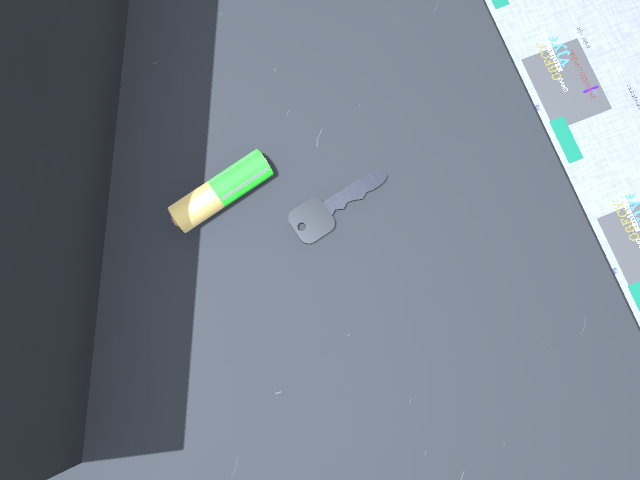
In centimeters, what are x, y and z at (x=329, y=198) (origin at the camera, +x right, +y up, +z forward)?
(0.4, 2.0, 30.2)

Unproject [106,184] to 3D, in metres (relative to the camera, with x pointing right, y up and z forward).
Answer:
(-0.101, 0.026, 0.302)

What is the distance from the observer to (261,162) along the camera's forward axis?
29.3 centimetres

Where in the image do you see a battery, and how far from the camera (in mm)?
(220, 191), 291 mm

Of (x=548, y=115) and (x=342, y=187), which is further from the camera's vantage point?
(x=548, y=115)

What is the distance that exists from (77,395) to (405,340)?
5.79 inches

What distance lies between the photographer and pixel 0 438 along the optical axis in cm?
21.2

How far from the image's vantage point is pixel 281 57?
31.7cm

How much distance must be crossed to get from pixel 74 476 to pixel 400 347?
157 millimetres

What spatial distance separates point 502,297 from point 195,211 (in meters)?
0.147

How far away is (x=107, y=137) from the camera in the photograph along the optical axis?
0.985 feet

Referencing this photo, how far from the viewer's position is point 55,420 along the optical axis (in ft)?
0.839

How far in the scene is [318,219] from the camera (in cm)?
30.0

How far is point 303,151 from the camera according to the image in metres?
0.309

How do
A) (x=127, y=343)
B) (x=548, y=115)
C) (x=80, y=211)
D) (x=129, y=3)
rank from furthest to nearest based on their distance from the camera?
(x=548, y=115) > (x=129, y=3) > (x=127, y=343) > (x=80, y=211)

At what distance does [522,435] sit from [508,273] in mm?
73

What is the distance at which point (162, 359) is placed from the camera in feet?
0.962

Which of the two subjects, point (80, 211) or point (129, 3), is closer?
point (80, 211)
